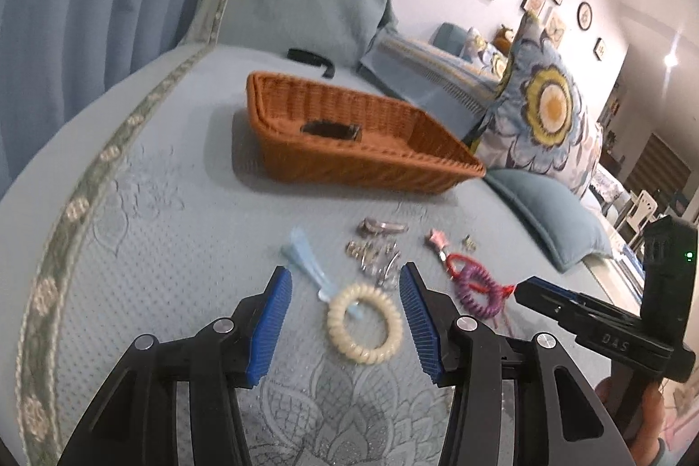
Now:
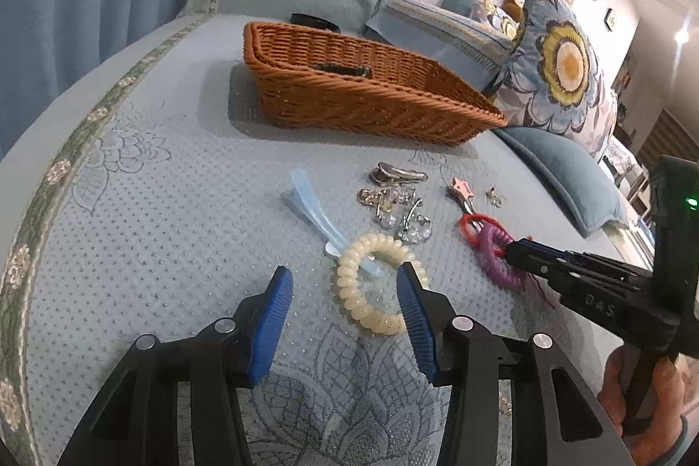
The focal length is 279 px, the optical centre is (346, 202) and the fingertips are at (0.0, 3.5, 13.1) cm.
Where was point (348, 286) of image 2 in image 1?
[336, 326]
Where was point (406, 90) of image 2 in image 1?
[392, 152]
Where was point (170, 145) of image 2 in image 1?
[183, 195]
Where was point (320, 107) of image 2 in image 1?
[314, 166]
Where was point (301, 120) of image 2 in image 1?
[298, 177]
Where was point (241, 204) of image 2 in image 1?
[248, 254]
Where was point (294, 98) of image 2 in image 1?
[292, 159]
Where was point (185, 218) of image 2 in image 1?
[201, 265]
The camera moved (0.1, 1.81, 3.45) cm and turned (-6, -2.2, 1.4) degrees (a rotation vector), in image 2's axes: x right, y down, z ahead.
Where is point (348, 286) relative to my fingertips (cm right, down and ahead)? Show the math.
Match in image 1: (336, 326)
Lens distortion: small
With the camera's turn undone = (336, 326) rotated by (6, 2.2, -1.4) degrees = (349, 292)
Parallax in y = 292 - 286 = 6 px, too small to triangulate
Depth ≈ 13.1 cm
Right of the camera ≈ 0.1 cm
Down from the camera ≈ 4.1 cm
From the fingertips = (right, down, depth) - fingertips = (0.1, 4.1, 13.1) - (0.0, 3.5, 13.1) = (0.1, 0.6, 0.0) cm
Between the fingers? yes
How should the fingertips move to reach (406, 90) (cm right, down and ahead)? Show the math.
Match in image 1: (392, 152)
Lens distortion: too large to triangulate
Depth ≈ 21.2 cm
Right of the camera ≈ 4.9 cm
Down from the camera ≈ -9.2 cm
From the fingertips = (right, down, depth) - fingertips = (4.9, -9.2, 21.2) - (0.0, 3.5, 13.1) = (4.9, -12.7, 8.1) cm
Between the fingers? no
